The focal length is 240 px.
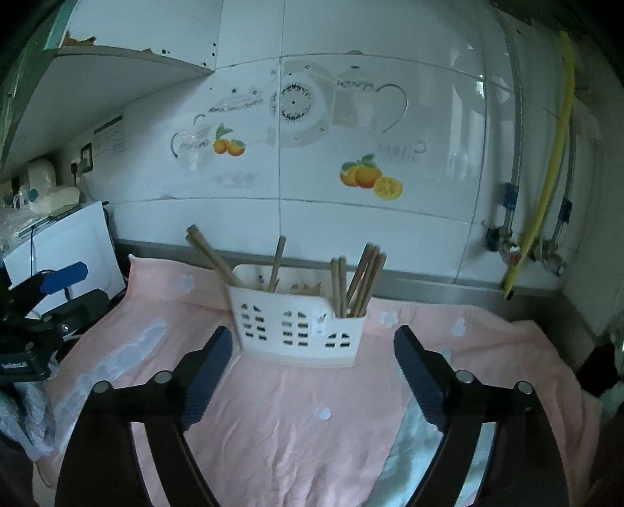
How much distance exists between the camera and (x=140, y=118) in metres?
0.35

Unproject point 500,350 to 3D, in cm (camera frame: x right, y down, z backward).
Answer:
(36.8, 16.4, -33.6)

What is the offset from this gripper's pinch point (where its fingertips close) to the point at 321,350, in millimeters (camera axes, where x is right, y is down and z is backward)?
(15, 91, -214)

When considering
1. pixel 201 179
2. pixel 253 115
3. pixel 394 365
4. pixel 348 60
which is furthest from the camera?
pixel 201 179

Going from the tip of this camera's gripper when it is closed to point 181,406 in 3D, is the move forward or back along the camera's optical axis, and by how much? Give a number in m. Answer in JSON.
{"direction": "back", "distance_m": 0.070}

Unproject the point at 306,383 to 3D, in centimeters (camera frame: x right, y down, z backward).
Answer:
(-0.7, 17.9, -33.5)

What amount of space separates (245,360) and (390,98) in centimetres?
47.2

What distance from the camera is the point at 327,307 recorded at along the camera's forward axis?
0.30 meters

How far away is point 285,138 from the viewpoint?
1.123 ft

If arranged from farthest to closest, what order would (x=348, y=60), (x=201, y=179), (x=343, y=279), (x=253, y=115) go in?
(x=201, y=179)
(x=253, y=115)
(x=348, y=60)
(x=343, y=279)

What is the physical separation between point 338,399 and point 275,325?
0.468 feet

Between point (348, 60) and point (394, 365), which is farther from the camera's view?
point (394, 365)

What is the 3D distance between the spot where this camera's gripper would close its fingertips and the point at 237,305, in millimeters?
222

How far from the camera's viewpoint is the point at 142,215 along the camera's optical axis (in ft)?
1.56

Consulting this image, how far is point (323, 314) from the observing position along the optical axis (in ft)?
1.01

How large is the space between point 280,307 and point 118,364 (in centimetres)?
34.2

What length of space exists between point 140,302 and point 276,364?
1.237 ft

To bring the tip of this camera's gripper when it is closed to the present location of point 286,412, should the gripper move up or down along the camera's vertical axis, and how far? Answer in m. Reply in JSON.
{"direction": "down", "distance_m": 0.168}

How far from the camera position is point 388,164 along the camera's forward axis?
329 millimetres

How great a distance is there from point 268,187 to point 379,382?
1.205ft

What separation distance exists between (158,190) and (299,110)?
34.7cm

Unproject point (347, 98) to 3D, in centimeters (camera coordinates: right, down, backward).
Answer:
(5.4, -25.0, -29.3)

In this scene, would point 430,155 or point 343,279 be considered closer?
point 343,279

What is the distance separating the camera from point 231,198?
0.41 m

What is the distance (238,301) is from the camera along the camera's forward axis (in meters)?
0.32

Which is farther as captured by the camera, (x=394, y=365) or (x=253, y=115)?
(x=394, y=365)

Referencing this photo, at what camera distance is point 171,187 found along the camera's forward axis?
0.42m
